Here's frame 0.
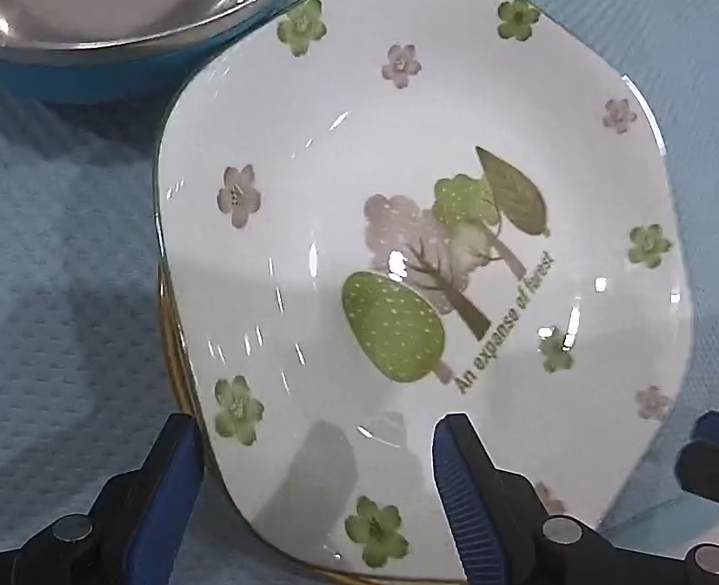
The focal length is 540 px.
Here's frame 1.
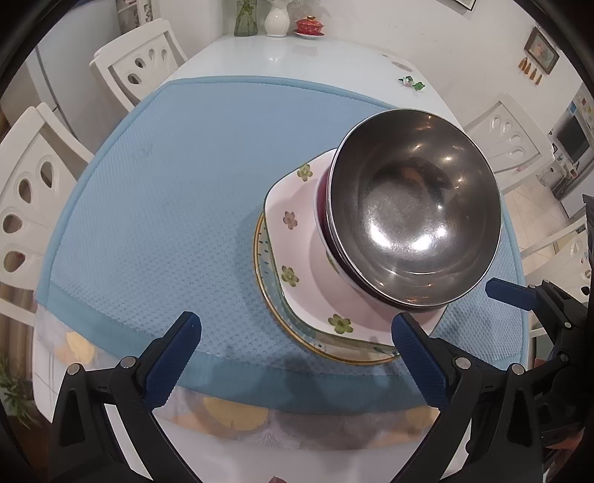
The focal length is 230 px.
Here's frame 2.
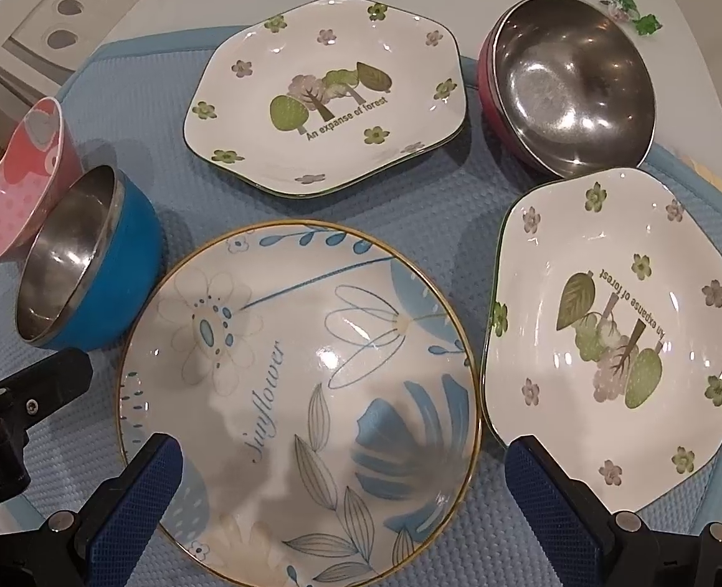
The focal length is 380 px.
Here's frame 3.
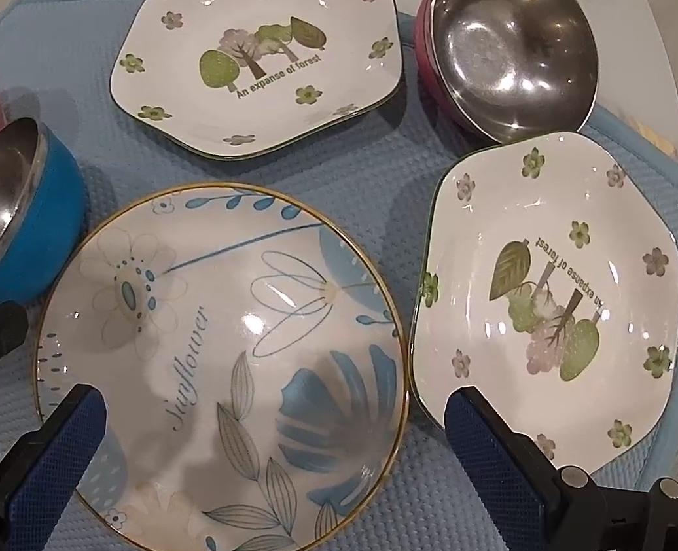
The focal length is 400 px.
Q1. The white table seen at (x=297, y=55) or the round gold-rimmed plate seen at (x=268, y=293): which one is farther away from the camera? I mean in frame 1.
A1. The white table.

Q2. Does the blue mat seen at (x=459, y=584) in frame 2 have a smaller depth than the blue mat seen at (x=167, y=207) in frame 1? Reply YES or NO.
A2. YES.

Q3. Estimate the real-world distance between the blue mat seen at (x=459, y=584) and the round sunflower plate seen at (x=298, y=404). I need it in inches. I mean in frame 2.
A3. 5.4 inches.

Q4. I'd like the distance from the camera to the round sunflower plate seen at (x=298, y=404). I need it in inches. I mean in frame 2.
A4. 7.8 inches.

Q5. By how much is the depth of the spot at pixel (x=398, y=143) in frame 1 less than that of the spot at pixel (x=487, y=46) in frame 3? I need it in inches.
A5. 3.7 inches.

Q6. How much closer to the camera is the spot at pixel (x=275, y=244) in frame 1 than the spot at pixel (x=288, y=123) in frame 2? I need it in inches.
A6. 3.1 inches.

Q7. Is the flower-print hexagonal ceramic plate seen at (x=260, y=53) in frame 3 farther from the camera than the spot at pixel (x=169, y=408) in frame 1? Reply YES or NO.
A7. YES.

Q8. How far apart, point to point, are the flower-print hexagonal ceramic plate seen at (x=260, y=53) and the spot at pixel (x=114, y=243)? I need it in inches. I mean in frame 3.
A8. 6.3 inches.

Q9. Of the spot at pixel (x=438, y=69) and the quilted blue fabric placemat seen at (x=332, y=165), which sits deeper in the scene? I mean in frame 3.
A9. The quilted blue fabric placemat seen at (x=332, y=165).

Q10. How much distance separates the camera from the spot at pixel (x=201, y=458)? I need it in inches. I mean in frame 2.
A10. 7.5 inches.

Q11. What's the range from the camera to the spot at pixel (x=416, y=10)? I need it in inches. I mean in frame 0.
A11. 5.7 inches.

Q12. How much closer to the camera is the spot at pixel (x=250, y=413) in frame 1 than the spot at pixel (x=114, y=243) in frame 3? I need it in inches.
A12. 1.5 inches.

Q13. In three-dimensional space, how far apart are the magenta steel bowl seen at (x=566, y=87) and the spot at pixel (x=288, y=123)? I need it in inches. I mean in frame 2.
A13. 7.6 inches.

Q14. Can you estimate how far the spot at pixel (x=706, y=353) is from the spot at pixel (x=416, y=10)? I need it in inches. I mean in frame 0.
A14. 10.0 inches.

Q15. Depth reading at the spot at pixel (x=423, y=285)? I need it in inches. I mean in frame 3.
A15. 7.1 inches.

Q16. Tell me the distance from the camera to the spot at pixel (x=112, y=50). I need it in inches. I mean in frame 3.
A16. 10.0 inches.

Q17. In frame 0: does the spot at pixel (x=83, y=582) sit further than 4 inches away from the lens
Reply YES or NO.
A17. NO.

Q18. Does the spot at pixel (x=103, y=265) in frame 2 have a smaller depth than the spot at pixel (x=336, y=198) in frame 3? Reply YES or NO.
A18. YES.

